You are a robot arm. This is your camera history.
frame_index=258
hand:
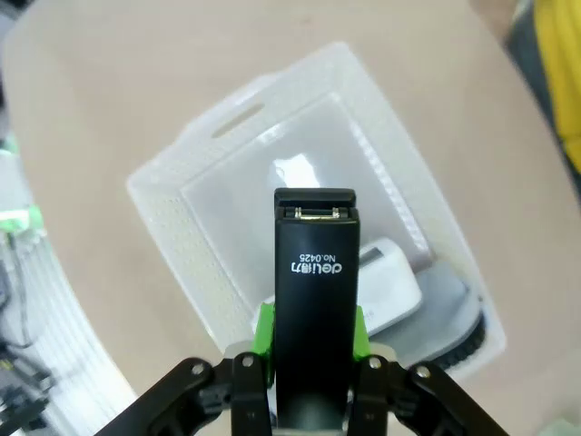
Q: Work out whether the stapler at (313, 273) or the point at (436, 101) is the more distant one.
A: point at (436, 101)
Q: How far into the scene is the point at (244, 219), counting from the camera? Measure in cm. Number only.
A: 31.8
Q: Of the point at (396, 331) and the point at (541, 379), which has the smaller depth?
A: point at (396, 331)
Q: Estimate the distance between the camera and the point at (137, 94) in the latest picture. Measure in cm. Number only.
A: 32.5
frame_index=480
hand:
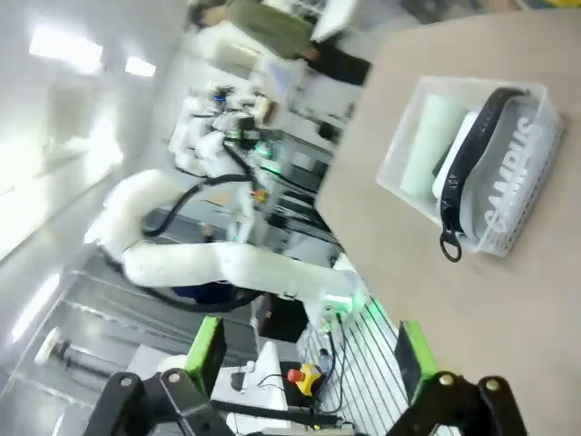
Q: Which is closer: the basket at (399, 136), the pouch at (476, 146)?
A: pouch
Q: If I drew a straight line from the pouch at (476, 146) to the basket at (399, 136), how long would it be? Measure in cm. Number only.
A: 24.0
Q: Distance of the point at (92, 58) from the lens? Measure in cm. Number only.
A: 228.2
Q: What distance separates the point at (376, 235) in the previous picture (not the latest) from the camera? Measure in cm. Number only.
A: 30.6
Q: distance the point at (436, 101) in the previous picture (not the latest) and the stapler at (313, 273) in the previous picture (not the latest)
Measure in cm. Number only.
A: 27.8
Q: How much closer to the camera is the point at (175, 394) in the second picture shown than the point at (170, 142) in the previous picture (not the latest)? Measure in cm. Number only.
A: 24.1
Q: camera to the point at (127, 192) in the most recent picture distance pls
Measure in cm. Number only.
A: 80.3
